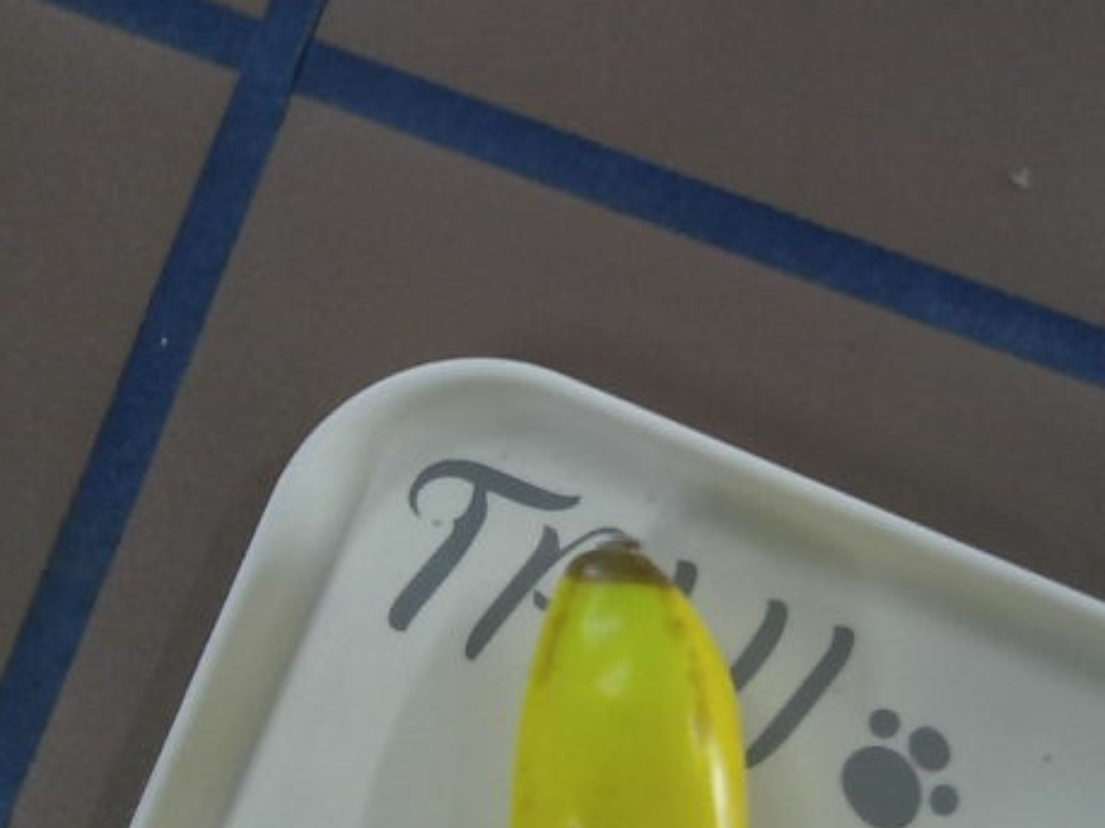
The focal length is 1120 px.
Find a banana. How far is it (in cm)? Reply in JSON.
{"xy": [628, 773], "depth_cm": 15.2}
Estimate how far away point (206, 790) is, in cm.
18.3
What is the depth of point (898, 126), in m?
0.19
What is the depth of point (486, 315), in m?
0.19
